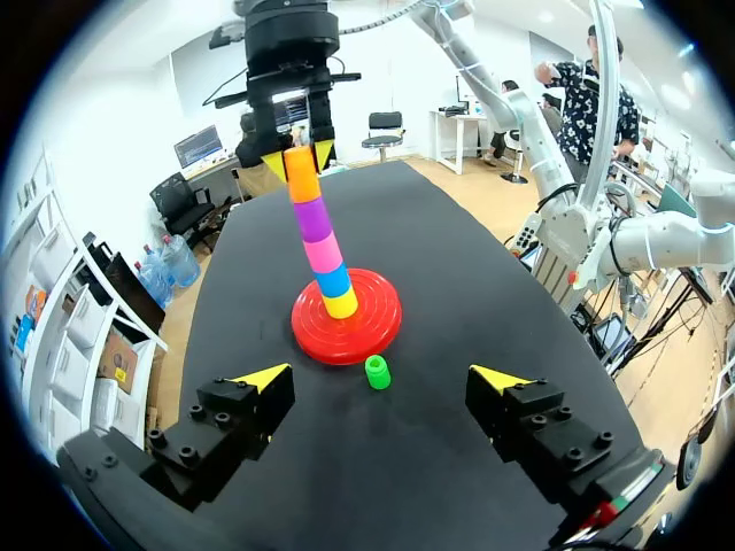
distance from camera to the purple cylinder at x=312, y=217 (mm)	243
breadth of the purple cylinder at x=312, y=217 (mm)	33
